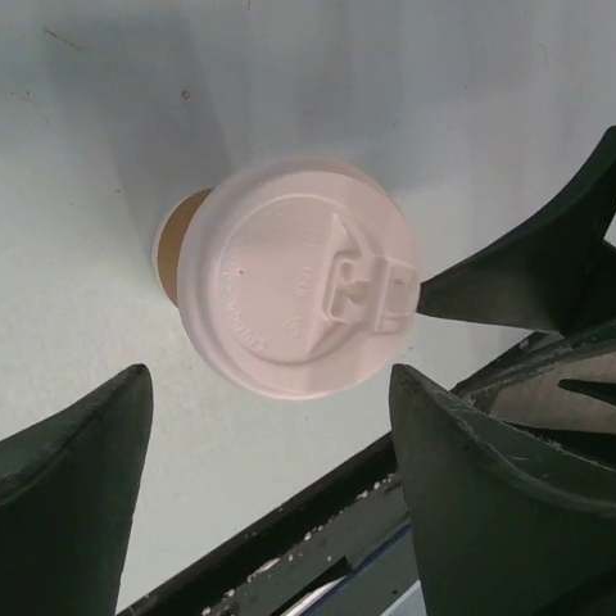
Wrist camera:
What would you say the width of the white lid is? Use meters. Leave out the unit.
0.088

